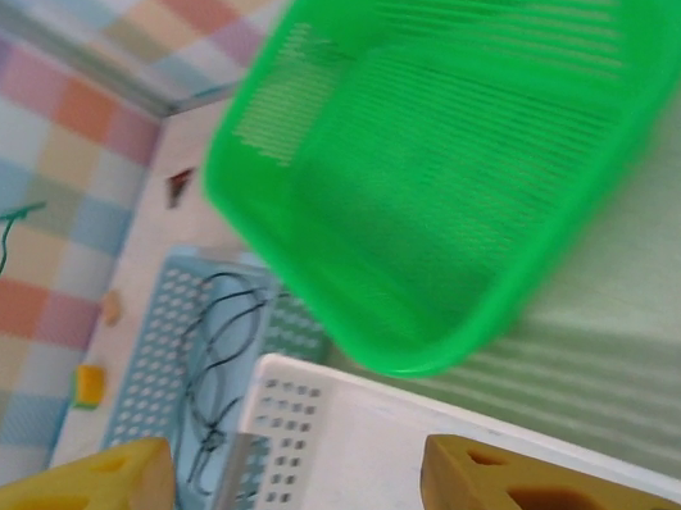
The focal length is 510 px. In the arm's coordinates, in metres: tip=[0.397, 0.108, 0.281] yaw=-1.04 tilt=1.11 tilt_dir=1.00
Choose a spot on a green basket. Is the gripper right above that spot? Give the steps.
Green basket: pixel (431, 122)
Where the gripper would land: (628, 503)
Error right in the picture: about -0.067 m
Error up in the picture: about 0.311 m
Picture right, in the arm's axes = (cos(yaw), sin(yaw)) = (cos(-1.04), sin(-1.04)) = (0.506, -0.862)
Picture up, in the arm's axes = (-sin(yaw), cos(yaw)) = (0.862, 0.506)
Move = error right * picture right + error up * picture up = -0.067 * (0.506, -0.862) + 0.311 * (0.862, 0.506) = (0.234, 0.215) m
New position = tip + move = (0.397, 0.108) + (0.234, 0.215) = (0.631, 0.323) m
Length of the move = sqrt(0.234^2 + 0.215^2) = 0.318 m
Lined up (within 0.02 m)? 0.318 >= 0.02, so no
